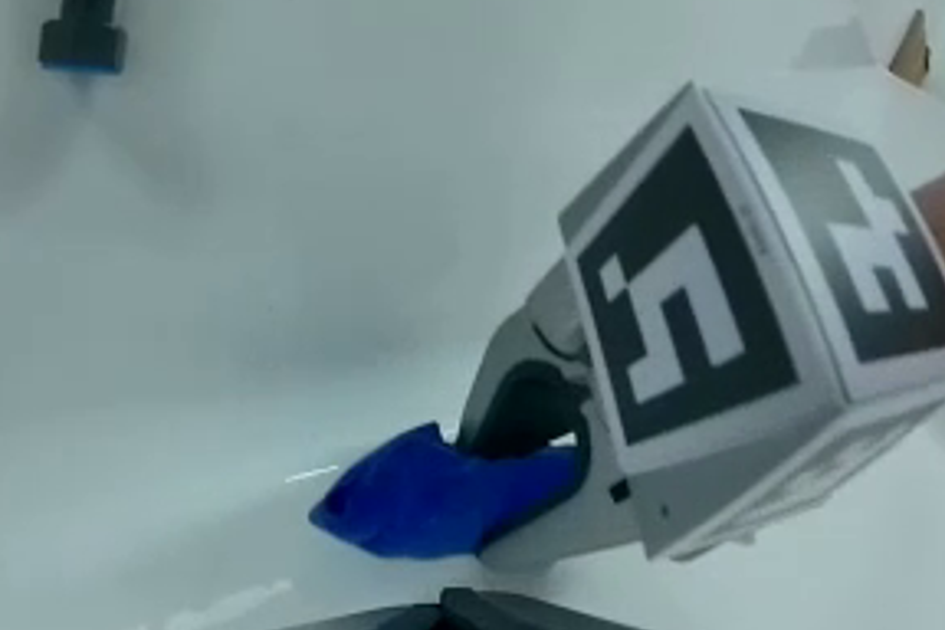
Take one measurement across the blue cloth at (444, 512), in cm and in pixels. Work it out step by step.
Real size ≈ 4.8 cm
Edge pixels: (444, 441), (444, 556)
Apparent size = 556 − 441 = 115 px
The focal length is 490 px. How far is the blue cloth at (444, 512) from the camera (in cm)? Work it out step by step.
Distance from the camera = focal length × real size ÷ apparent size = 490 × 4.8 ÷ 115 = 20.5 cm
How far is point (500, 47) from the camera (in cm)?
19.3
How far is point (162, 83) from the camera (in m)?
0.129
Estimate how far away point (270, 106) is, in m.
0.153
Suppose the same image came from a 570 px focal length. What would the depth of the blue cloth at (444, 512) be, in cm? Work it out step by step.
Distance from the camera = focal length × real size ÷ apparent size = 570 × 4.8 ÷ 115 = 23.8 cm
